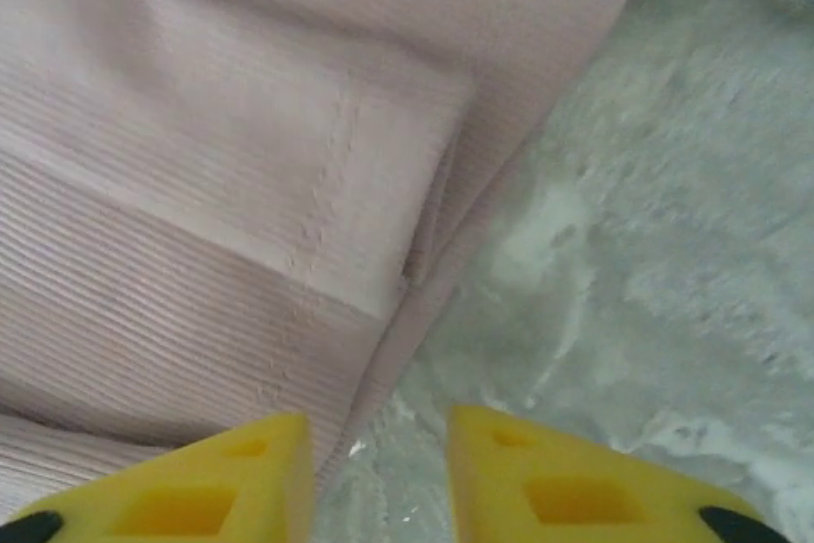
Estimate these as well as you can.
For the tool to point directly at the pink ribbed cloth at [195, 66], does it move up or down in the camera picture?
Up.
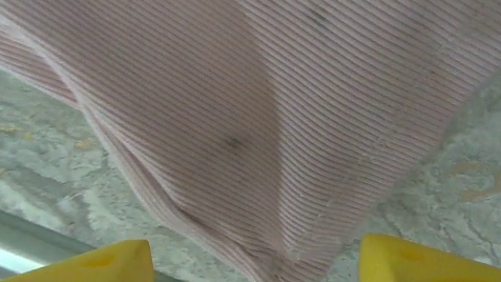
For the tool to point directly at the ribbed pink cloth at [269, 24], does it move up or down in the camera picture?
Up.
